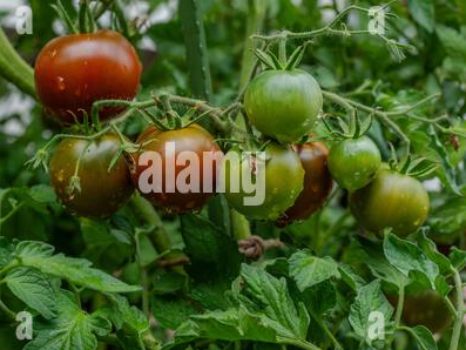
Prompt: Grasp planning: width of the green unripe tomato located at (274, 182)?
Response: About 4.9 centimeters across.

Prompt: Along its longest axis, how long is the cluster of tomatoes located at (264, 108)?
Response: Somewhere around 23.5 centimeters.

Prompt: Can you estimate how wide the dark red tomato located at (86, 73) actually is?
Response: 6.4 centimeters or so.

